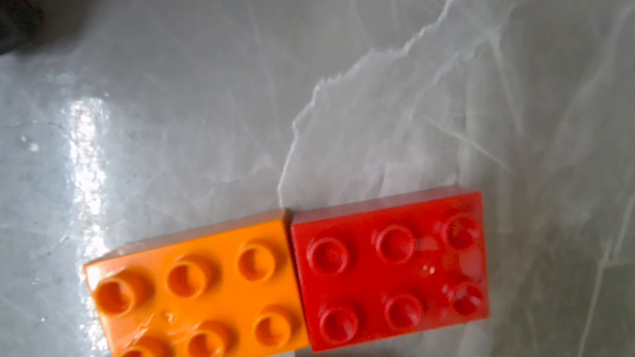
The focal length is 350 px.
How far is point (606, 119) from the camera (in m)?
0.105
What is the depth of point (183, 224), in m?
0.100
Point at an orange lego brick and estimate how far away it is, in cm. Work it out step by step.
Position in the image: (194, 294)
Edges: (101, 324), (295, 276)
Span in pixels = sqrt((295 - 101)^2 + (324 - 276)^2) = 200 px
Physical span ≈ 4.7 cm
Distance = focal length * physical span / span in pixels = 350 * 4.7 / 200 = 8.2 cm
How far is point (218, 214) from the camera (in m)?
0.100
